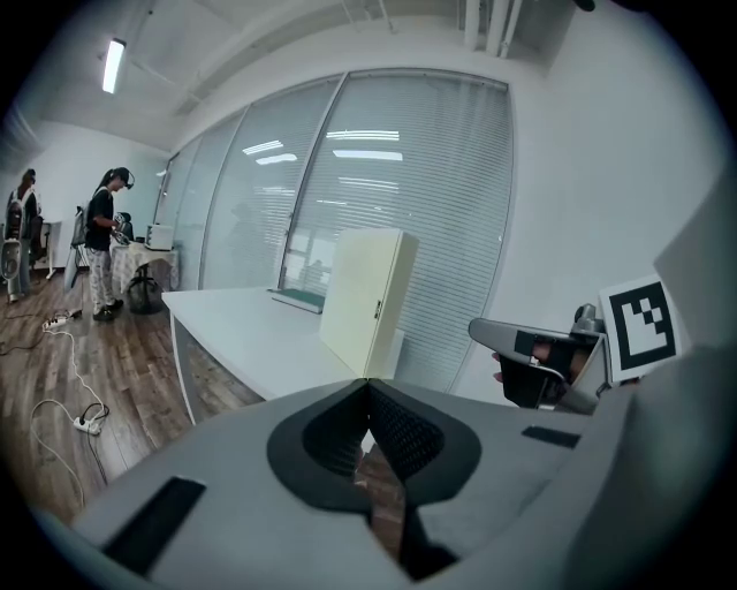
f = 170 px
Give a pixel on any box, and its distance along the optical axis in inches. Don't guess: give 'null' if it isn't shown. (363, 303), 14 in
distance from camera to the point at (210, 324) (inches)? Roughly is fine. Estimated at 14 in.
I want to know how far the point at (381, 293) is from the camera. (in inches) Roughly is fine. Around 13 in.
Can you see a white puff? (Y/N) N
